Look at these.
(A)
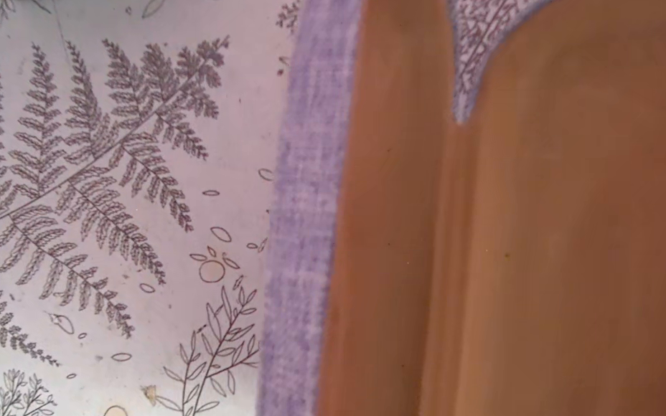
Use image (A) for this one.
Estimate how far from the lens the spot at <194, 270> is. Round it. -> 14 centimetres
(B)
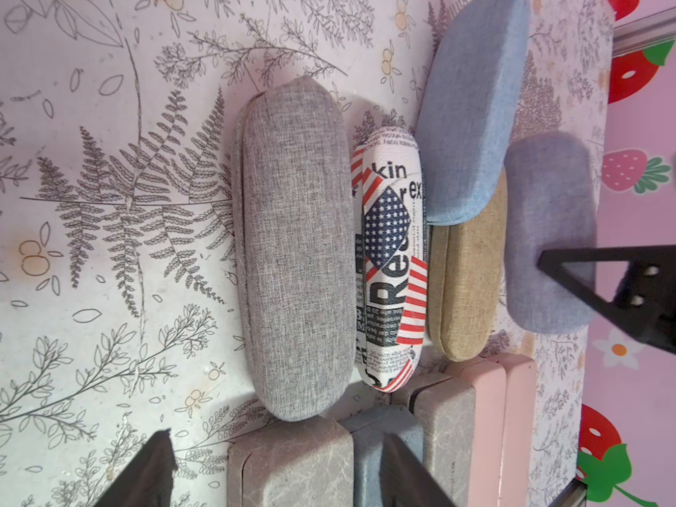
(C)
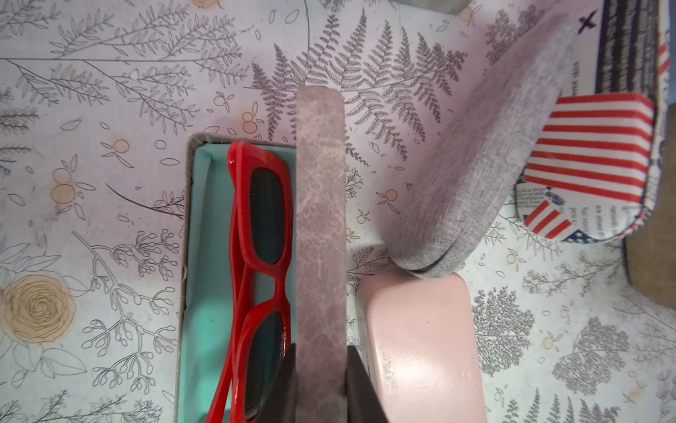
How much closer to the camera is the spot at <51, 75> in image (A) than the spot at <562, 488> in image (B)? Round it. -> 45 centimetres
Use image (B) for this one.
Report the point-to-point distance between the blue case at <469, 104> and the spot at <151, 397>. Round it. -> 25 centimetres
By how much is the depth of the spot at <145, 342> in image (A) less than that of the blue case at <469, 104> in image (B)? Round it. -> 10 centimetres
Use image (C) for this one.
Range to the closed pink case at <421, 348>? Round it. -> 14 centimetres
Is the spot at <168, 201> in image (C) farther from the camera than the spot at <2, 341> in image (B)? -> yes
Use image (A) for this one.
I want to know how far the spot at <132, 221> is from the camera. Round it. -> 14 centimetres
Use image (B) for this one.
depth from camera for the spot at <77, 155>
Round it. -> 12 centimetres
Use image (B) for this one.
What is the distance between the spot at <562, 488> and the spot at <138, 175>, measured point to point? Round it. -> 73 centimetres
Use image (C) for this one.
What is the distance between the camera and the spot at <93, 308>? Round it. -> 15 centimetres
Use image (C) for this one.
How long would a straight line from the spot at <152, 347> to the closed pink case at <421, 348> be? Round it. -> 17 centimetres
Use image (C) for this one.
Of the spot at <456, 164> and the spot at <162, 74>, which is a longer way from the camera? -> the spot at <162, 74>
